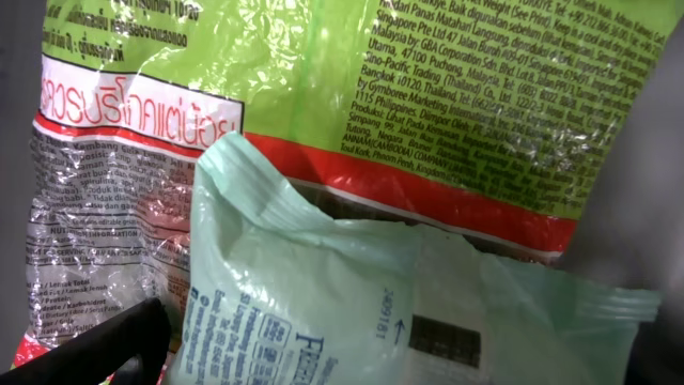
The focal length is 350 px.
the green packet near (343, 301) L-R distance from jaws = right by 0.1 centimeters
Cam-frame fingertip up/down to face the green packet near (343, 301) = up
the green packet near (343, 301) observed depth = 6.3 centimeters
